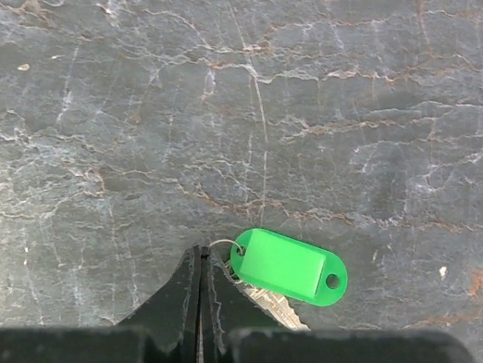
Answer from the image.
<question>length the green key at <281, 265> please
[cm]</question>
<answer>4.9 centimeters</answer>
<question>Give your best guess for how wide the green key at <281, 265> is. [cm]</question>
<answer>2.1 centimeters</answer>
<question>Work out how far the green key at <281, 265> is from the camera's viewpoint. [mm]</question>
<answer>152 millimeters</answer>
